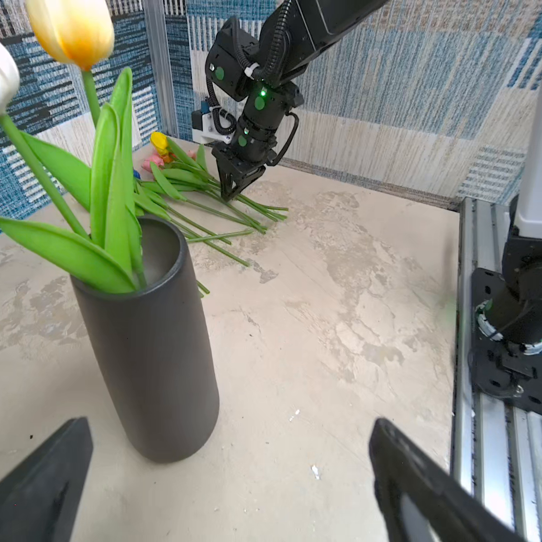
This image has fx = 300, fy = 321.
If the image were rotated by two quarter turns, would the dark grey cylindrical vase sit on the right or left?
Answer:
right
Would the NumPy slice img[:, :img.shape[1] // 2] include the dark grey cylindrical vase?
Answer:
yes
